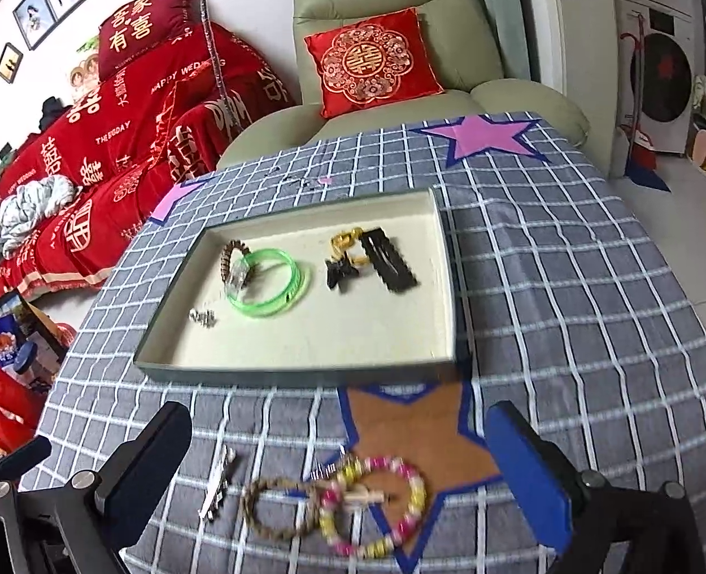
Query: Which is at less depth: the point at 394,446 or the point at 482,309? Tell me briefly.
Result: The point at 394,446, it seems.
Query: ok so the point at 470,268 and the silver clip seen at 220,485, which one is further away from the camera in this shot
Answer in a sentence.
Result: The point at 470,268 sits farther back.
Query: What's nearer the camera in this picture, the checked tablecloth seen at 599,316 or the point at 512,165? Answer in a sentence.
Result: The checked tablecloth seen at 599,316 is in front.
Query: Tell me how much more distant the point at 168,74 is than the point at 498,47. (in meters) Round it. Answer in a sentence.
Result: I'd say 0.29 metres.
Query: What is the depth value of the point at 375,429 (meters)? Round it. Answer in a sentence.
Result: The depth is 0.23 metres.
